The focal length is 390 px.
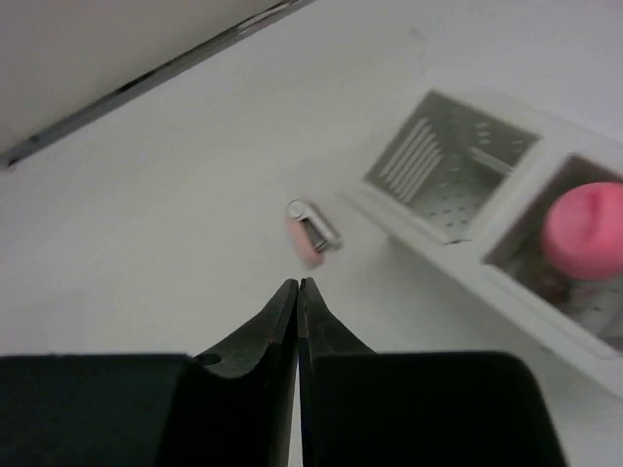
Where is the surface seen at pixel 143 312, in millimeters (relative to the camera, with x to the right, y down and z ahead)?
(-218, 98, 491)

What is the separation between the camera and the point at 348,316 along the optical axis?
1.210 feet

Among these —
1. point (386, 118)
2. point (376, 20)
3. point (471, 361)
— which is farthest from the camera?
point (376, 20)

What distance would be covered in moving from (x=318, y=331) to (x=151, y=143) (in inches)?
21.96

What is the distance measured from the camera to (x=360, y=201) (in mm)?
250

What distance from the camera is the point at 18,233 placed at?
0.678 m

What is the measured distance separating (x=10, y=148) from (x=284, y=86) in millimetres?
656

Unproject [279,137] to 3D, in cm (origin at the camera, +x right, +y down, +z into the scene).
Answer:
(-4.0, -11.8, 45.9)

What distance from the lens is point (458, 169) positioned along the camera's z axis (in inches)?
13.67

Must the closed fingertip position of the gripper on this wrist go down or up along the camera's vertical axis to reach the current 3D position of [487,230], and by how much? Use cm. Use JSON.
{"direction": "up", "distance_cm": 2.3}

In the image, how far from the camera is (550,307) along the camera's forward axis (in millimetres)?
187

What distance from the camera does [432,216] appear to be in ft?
1.155

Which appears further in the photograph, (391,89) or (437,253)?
(391,89)

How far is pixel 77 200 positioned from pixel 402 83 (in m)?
0.534

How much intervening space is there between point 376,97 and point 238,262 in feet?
0.781

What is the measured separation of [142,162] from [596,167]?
1.799ft

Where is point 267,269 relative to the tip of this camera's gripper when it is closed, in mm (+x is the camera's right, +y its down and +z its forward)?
(-45, 18, 274)

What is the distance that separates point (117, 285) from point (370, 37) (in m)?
0.455

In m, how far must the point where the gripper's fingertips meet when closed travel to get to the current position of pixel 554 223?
0.142

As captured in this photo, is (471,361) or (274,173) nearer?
(471,361)

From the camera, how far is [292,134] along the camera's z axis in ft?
1.481

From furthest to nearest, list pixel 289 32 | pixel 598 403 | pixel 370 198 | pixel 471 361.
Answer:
1. pixel 289 32
2. pixel 598 403
3. pixel 370 198
4. pixel 471 361

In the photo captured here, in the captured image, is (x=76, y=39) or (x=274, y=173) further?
(x=76, y=39)

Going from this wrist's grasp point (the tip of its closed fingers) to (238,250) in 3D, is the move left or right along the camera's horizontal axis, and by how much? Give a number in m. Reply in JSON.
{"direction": "left", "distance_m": 0.081}

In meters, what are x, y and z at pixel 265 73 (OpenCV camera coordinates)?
(-0.062, -0.211, 0.496)

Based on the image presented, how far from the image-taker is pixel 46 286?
602 mm

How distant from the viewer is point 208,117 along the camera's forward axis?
0.524m
